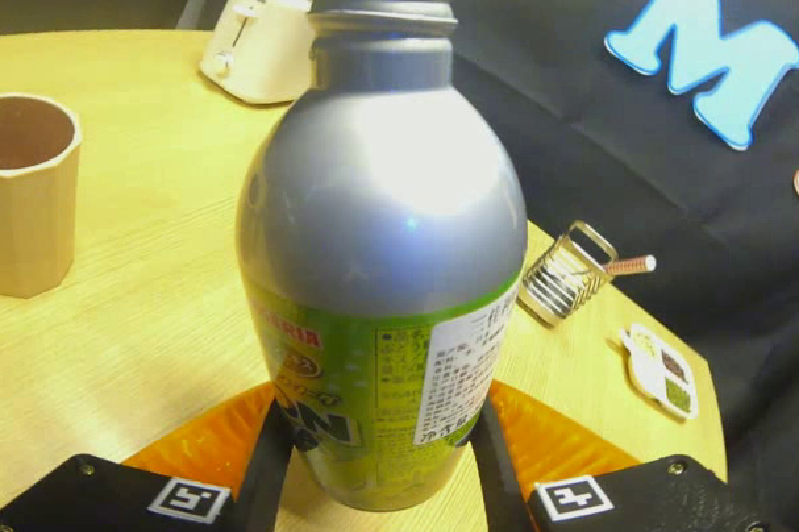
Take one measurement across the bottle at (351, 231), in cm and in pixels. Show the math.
Actual size ≈ 5.7 cm
Opposite edges: (239, 261), (519, 187)
Apparent size = √((519 - 239)² + (261 - 187)²) = 290 px
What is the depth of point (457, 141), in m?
0.075
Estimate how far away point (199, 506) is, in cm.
6.0
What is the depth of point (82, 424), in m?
0.155
